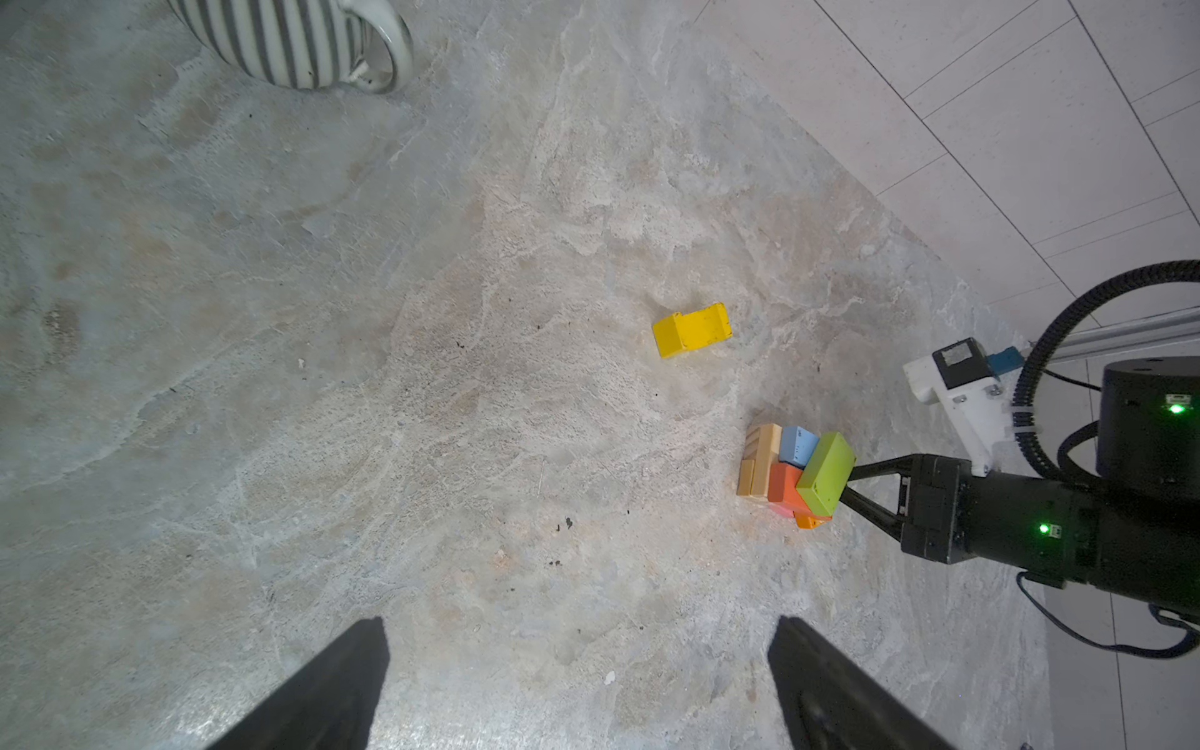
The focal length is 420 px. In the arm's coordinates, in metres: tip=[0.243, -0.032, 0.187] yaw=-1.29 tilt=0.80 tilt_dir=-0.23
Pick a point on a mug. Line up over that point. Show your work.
Mug: pixel (297, 42)
Where the gripper would land: (436, 553)
Gap right in the image ≈ -0.094 m
Gap up in the image ≈ 0.244 m
Image right, in the arm's axes = (cos(yaw), sin(yaw)) = (cos(-1.29), sin(-1.29)) = (0.277, -0.961)
Image up, in the arm's axes = (-sin(yaw), cos(yaw)) = (0.961, 0.277)
Move = gap right × image right + gap up × image up = -0.094 × (0.277, -0.961) + 0.244 × (0.961, 0.277) = (0.208, 0.158) m
New position = tip + move = (0.243, -0.032) + (0.208, 0.158) = (0.451, 0.126) m
Distance to move = √(0.208² + 0.158²) = 0.261 m
Lined up to begin with (within 0.02 m)? 0.261 ≥ 0.02, so no
